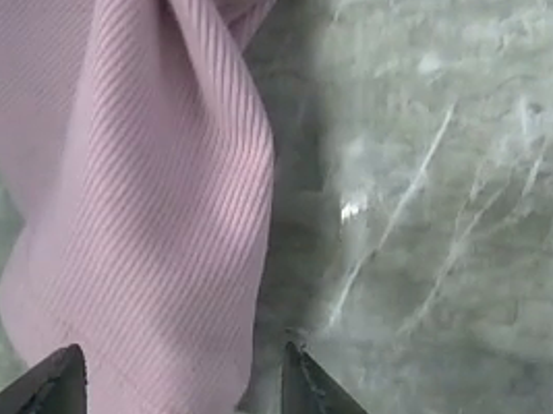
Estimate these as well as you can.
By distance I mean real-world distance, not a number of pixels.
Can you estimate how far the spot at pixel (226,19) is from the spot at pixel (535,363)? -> 96 millimetres
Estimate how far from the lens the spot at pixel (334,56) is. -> 176 millimetres
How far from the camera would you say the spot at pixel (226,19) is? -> 177 millimetres
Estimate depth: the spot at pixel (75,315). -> 182 millimetres
